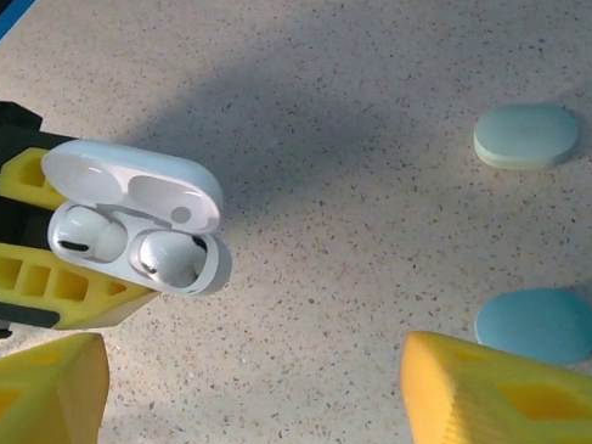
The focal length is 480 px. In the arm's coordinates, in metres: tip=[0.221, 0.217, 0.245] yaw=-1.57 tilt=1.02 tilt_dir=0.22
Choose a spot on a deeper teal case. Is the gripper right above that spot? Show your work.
Deeper teal case: pixel (536, 326)
Where the gripper would land: (385, 421)
Gap right in the image ~ 0.090 m
Gap up in the image ~ 0.043 m
Image right, in the arm's axes = (cos(yaw), sin(yaw)) = (cos(-1.57), sin(-1.57)) = (0.001, -1.000)
Image up, in the arm's axes = (-sin(yaw), cos(yaw)) = (1.000, 0.001)
Move = gap right * image right + gap up * image up = 0.090 * (0.001, -1.000) + 0.043 * (1.000, 0.001) = (0.043, -0.090) m
Target = tip + move = (0.221, 0.217) + (0.043, -0.090) = (0.264, 0.127) m
Distance to move = sqrt(0.043**2 + (-0.090)**2) = 0.100 m
Lined up (within 0.02 m)? 0.100 >= 0.02, so no
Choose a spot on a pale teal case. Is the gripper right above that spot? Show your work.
Pale teal case: pixel (525, 136)
Where the gripper would land: (385, 421)
Gap right in the image ~ 0.115 m
Gap up in the image ~ 0.159 m
Image right, in the arm's axes = (cos(yaw), sin(yaw)) = (cos(-1.57), sin(-1.57)) = (0.001, -1.000)
Image up, in the arm's axes = (-sin(yaw), cos(yaw)) = (1.000, 0.001)
Move = gap right * image right + gap up * image up = 0.115 * (0.001, -1.000) + 0.159 * (1.000, 0.001) = (0.159, -0.115) m
Target = tip + move = (0.221, 0.217) + (0.159, -0.115) = (0.380, 0.102) m
Distance to move = sqrt(0.159**2 + (-0.115)**2) = 0.196 m
Lined up (within 0.02 m)? 0.196 >= 0.02, so no
